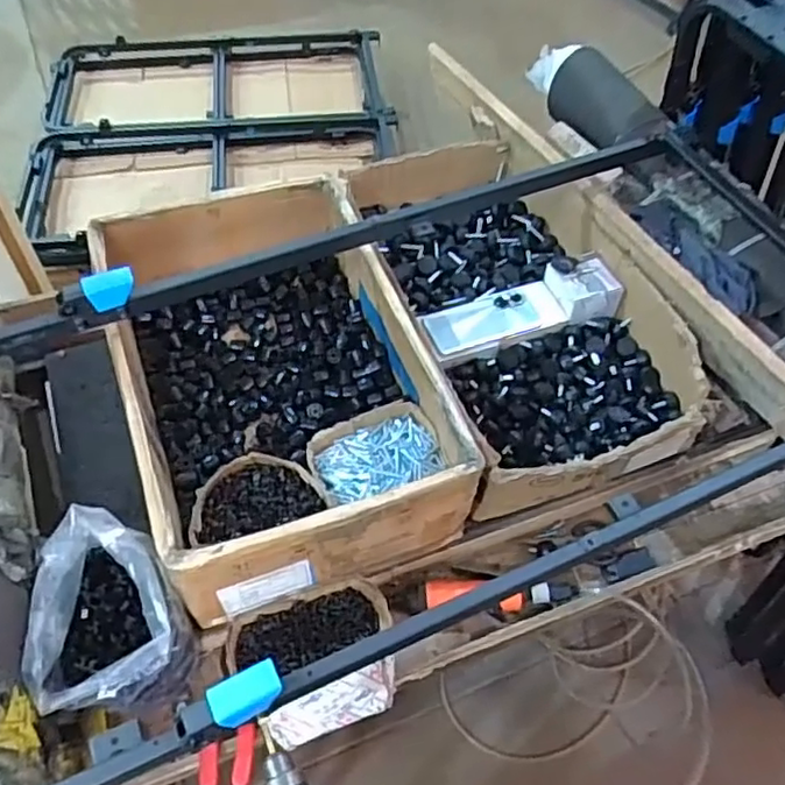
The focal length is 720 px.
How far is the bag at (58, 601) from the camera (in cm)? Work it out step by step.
Endpoints: (75, 503), (75, 711)
True size ≈ 21.6 cm
Apparent size = 711 - 503 = 208 px
Distance = focal length · true size / apparent size = 720 · 21.6 / 208 = 74.8 cm
